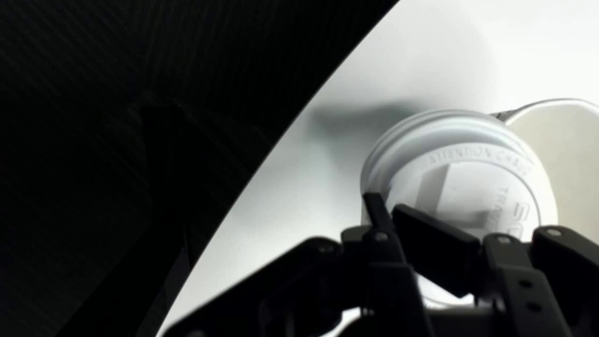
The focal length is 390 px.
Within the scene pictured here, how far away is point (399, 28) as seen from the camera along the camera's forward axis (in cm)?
25.3

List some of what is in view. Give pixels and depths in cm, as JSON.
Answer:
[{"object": "white tabletop", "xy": [288, 196], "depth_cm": 26.8}]

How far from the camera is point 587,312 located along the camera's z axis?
97 millimetres

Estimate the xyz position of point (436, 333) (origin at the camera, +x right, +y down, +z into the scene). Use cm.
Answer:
(3.1, 3.7, 8.7)

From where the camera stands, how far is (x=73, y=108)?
0.96 meters

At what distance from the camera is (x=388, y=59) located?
10.09 inches

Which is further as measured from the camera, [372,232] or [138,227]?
[138,227]

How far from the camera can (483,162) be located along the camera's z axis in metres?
0.15

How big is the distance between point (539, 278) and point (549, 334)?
22mm

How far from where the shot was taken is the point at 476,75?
0.860 feet

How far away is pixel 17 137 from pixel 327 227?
0.98m

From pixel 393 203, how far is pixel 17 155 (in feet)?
3.55

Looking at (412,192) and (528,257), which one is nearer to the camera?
(528,257)

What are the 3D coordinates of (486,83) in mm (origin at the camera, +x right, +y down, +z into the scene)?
(127, -58, 264)

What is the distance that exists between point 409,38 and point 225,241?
18.1 centimetres

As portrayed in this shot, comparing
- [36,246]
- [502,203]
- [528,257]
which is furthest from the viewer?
[36,246]

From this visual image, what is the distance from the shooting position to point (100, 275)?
3.422ft

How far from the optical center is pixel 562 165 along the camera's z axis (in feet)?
0.63
